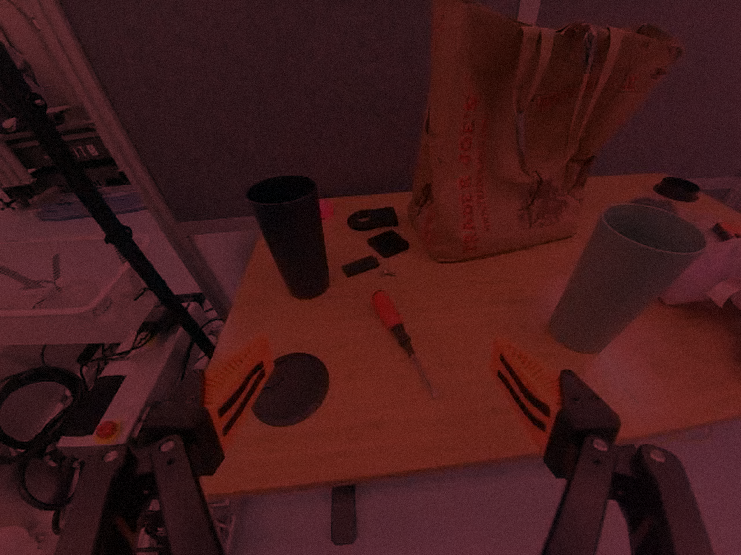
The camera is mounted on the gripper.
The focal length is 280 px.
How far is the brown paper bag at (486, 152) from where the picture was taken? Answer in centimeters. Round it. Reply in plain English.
I'd say 43cm.

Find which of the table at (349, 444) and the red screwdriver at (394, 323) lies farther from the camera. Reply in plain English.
The red screwdriver, I'd say.

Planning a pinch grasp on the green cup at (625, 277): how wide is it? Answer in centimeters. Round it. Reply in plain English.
9cm wide.

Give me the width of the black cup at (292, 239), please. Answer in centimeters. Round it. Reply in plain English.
Something like 8cm.

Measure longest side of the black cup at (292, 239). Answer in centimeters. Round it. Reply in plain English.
close to 18cm

